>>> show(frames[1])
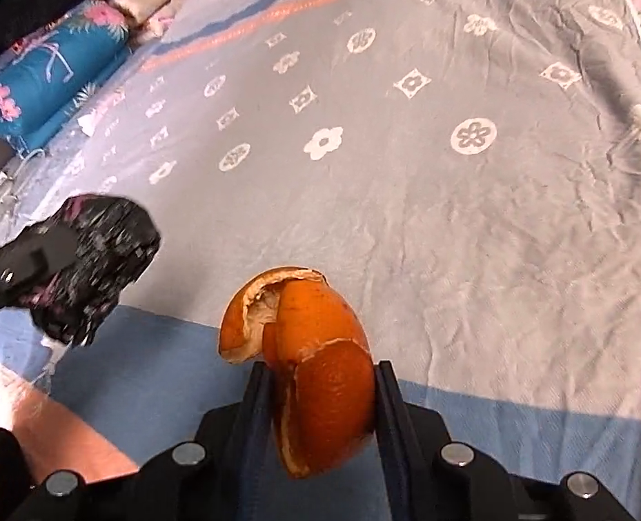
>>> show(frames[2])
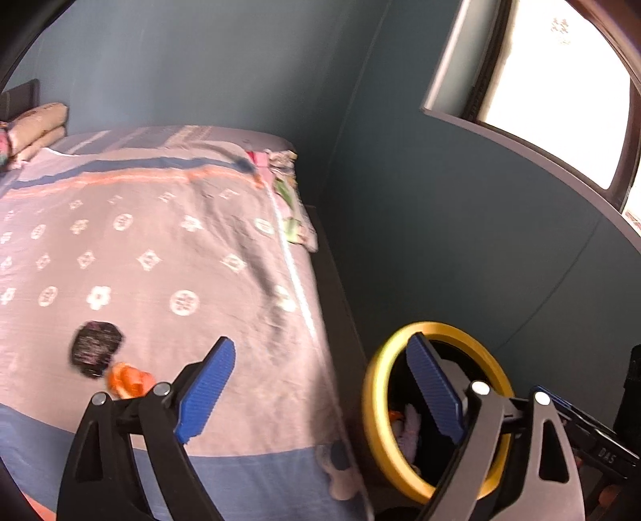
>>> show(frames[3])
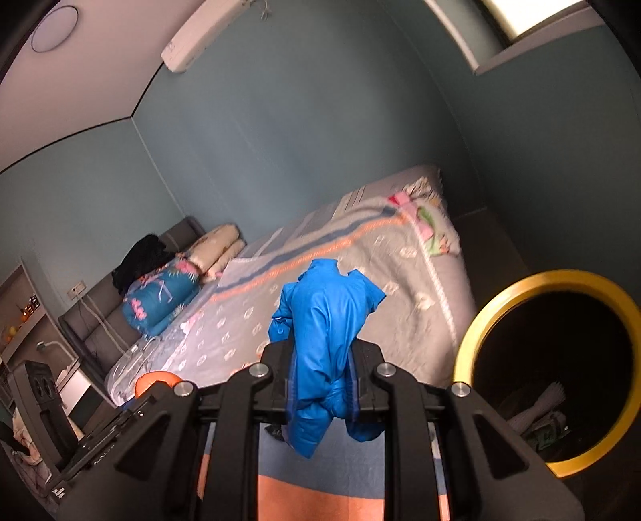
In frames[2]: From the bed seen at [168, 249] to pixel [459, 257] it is 63.8 cm.
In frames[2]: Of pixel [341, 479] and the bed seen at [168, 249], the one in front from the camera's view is pixel [341, 479].
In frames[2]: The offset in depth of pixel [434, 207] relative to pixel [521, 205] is 26.7 cm.
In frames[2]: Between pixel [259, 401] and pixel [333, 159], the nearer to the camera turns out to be pixel [259, 401].
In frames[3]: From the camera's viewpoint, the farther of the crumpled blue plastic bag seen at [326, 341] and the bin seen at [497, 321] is the bin.
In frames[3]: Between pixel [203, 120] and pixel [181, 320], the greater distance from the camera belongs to pixel [203, 120].
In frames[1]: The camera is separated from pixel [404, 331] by 26.4 cm.
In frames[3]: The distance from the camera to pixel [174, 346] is 106.2 cm.
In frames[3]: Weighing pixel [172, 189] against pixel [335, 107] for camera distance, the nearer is pixel [335, 107].
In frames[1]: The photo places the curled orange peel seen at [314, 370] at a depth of 10.5 cm.
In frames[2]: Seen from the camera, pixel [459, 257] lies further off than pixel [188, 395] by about 47.3 cm.
